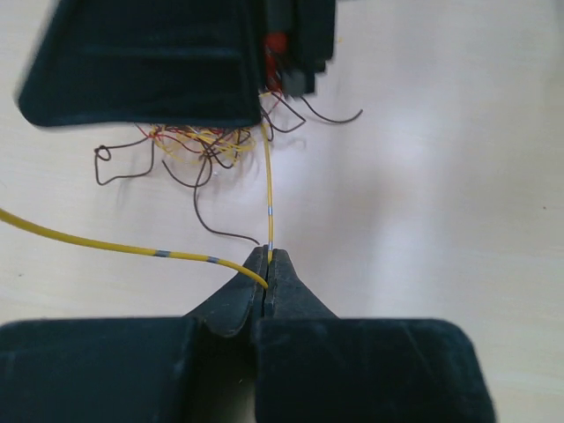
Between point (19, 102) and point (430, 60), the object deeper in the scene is point (430, 60).
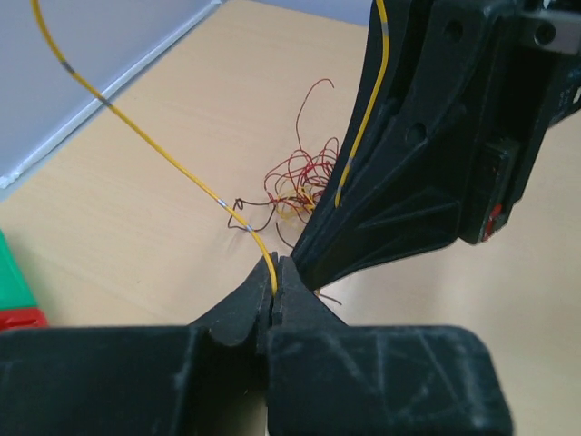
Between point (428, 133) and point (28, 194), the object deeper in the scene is point (28, 194).
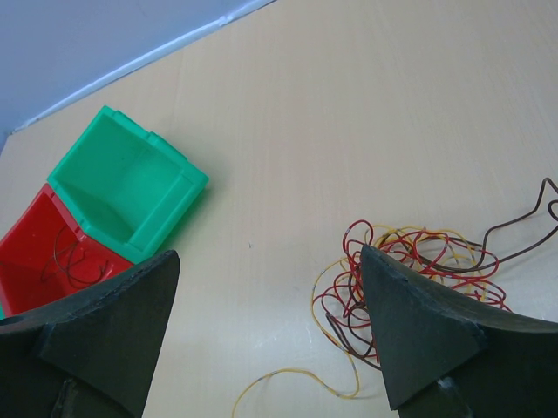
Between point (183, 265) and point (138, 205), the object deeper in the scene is point (138, 205).
